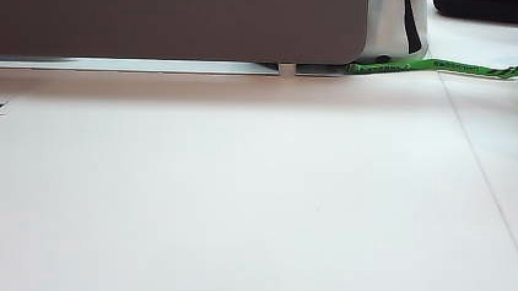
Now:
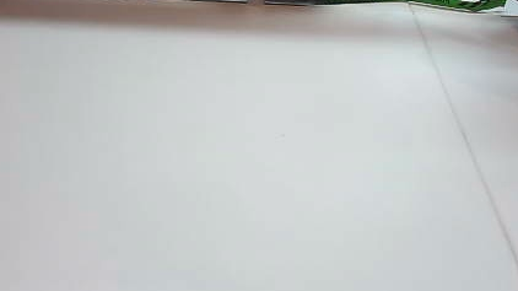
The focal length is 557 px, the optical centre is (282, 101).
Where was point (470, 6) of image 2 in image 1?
[500, 74]
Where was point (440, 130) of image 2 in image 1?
[473, 203]
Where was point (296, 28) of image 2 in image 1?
[327, 100]
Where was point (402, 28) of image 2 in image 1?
[431, 98]
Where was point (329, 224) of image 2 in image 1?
out of view
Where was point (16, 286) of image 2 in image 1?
out of view
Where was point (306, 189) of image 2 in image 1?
[340, 266]
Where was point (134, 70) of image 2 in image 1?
[172, 146]
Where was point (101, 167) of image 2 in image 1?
[141, 244]
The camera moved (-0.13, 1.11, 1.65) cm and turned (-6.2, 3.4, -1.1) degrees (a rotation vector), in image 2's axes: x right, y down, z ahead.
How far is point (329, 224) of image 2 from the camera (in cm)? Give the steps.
Same point in image 1: out of view, so can't triangulate
Depth by eye ≈ 34.6 cm
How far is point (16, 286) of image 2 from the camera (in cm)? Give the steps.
Same point in image 1: out of view, so can't triangulate
Depth by eye ≈ 29.5 cm
